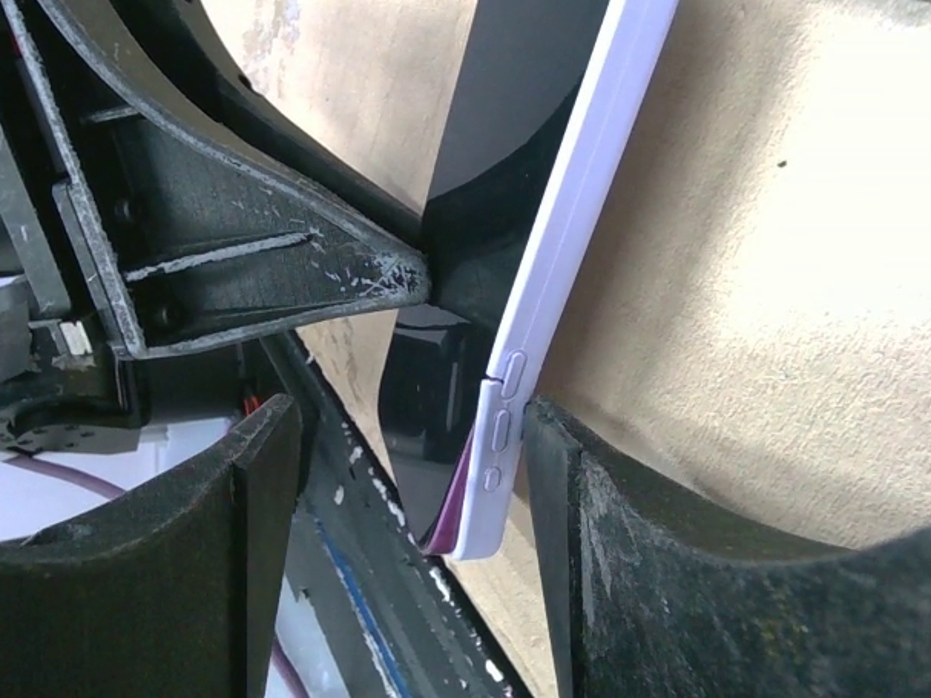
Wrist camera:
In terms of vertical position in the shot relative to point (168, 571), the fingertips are further up.
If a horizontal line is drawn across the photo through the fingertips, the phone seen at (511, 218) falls above it.
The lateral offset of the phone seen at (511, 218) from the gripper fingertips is 2 cm to the right.
